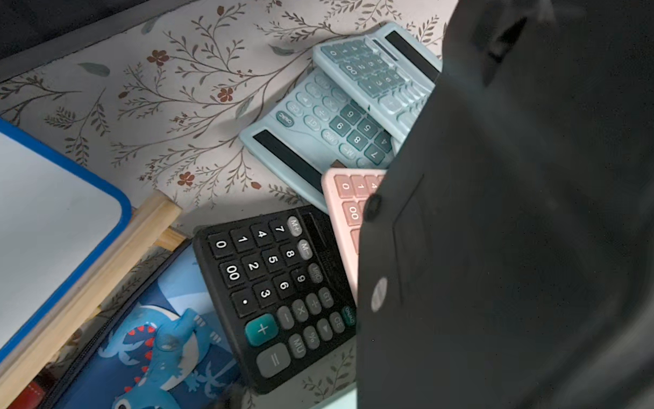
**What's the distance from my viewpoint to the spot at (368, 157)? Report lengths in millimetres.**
353 mm

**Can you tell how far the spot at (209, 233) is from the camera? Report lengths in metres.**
0.28 m

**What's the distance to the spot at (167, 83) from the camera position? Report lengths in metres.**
0.40 m

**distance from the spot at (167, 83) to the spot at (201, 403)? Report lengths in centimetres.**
28 cm

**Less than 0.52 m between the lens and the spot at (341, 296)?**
yep

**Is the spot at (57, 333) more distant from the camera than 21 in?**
nope

